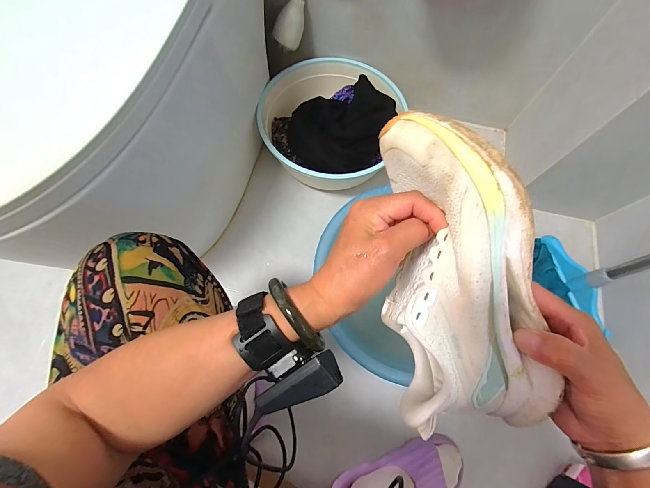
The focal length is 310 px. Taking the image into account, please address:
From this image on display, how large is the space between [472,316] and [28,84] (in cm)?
102.2

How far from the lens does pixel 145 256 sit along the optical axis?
0.289 m

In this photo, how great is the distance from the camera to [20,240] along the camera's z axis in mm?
354

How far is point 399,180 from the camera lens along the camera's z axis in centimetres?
25.9

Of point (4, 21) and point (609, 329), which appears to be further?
point (609, 329)

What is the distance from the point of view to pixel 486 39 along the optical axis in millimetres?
677

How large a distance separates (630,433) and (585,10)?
30.40 inches

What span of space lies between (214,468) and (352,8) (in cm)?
87.6

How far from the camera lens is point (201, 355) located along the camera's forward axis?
0.231m

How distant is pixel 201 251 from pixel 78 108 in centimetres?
60.6

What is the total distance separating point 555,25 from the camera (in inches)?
25.05

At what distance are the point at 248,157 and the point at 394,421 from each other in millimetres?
697

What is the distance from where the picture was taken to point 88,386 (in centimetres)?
22.1

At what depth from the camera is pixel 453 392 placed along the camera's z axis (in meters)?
0.227

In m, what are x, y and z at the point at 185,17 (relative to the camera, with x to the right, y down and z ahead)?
(-0.185, -0.300, 0.411)

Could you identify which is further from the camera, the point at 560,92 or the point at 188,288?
the point at 560,92

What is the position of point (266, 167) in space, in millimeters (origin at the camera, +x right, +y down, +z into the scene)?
(-159, -207, 842)

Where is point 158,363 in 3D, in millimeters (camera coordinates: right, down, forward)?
(-122, 88, 226)

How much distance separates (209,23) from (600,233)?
1.011 meters

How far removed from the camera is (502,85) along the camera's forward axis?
2.543 feet

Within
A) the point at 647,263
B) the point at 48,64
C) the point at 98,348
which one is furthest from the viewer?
the point at 48,64

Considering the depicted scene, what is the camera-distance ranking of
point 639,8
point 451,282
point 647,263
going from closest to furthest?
point 451,282, point 639,8, point 647,263
